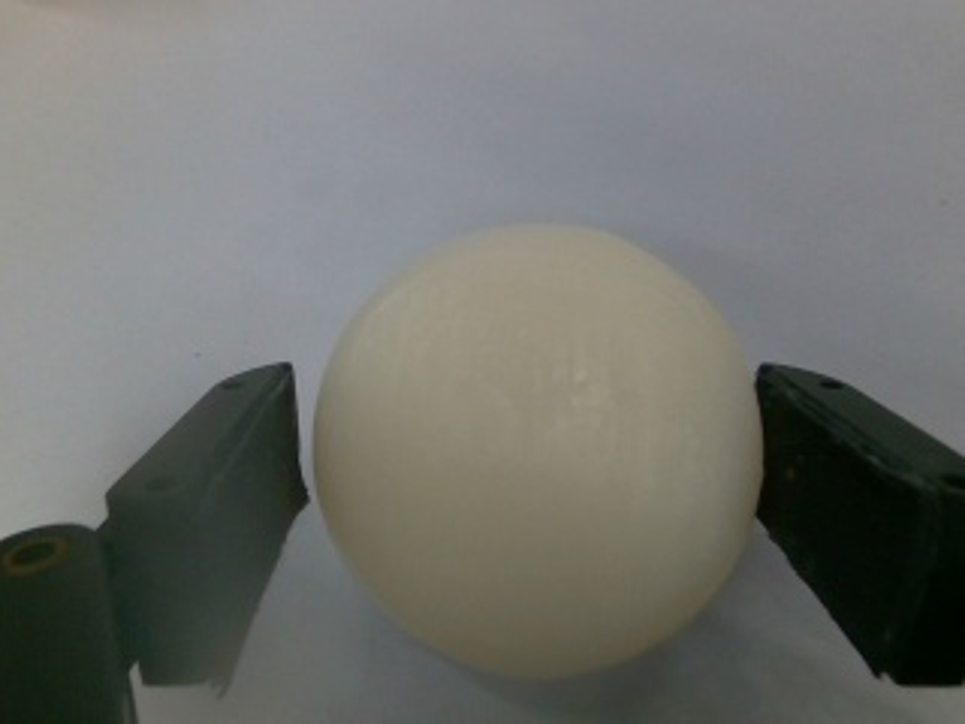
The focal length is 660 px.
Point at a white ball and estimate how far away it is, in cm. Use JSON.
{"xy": [535, 444], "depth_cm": 7.5}
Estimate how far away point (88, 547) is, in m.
0.06
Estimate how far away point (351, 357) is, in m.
0.08
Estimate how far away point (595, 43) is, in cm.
14.8
